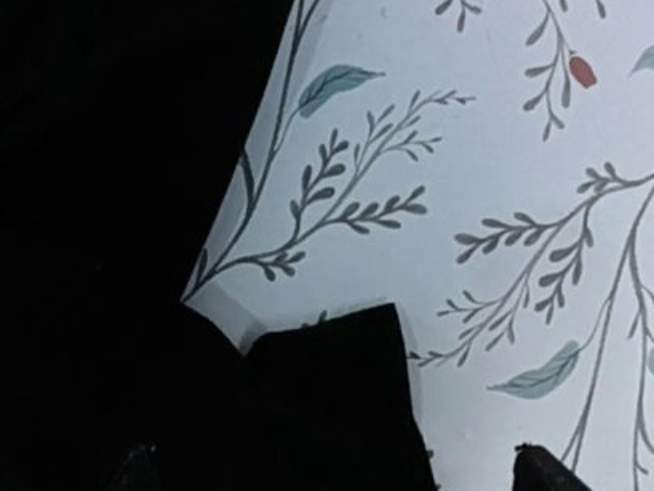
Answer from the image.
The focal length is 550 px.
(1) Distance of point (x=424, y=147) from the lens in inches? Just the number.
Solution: 6.0
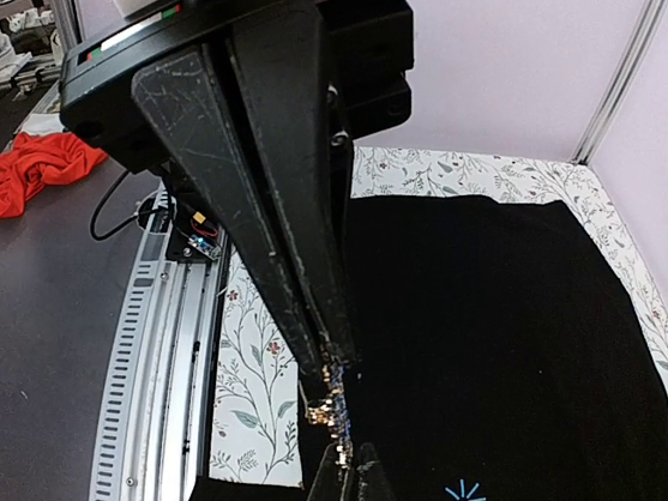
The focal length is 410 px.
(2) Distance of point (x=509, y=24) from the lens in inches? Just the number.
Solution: 22.5
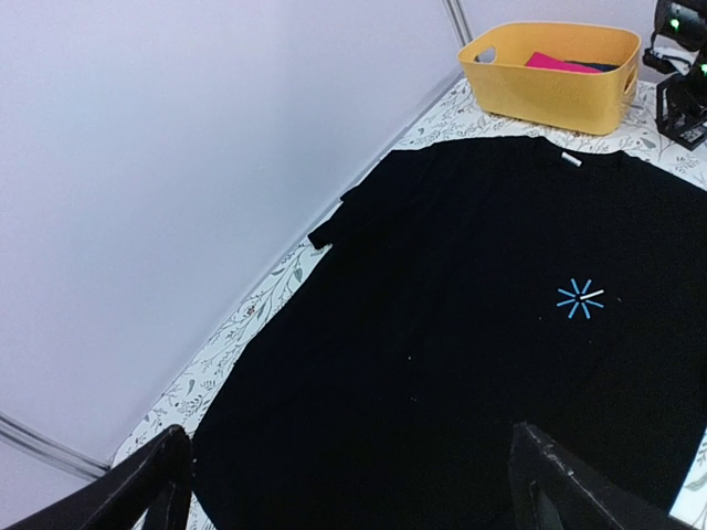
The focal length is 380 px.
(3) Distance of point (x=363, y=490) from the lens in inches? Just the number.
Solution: 12.5
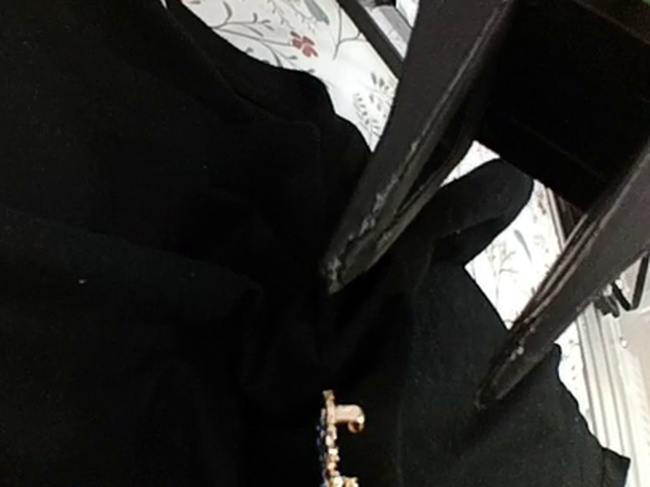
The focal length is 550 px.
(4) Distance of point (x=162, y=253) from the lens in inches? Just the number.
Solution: 5.2
